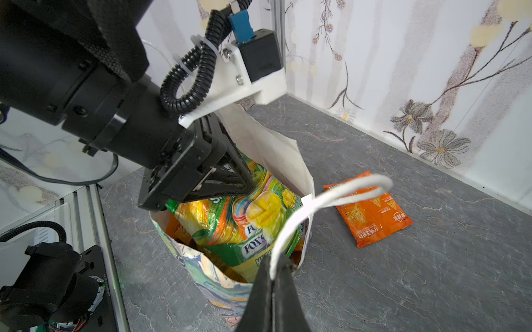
**Question:** Cropping steadily from the right border, which object starts losing pixels first: the orange packet near (375,217) or the green packet near (235,225)?
**Answer:** The orange packet

**Question:** Hauling the orange packet near (375,217) over to the green packet near (235,225), which side of the orange packet near (375,217) is the trailing side, right or left?
**Answer:** Right

**Question:** Assuming they are the same real size, which would fill less of this camera's frame, the orange packet near (375,217) or the green packet near (235,225)?
**Answer:** The orange packet

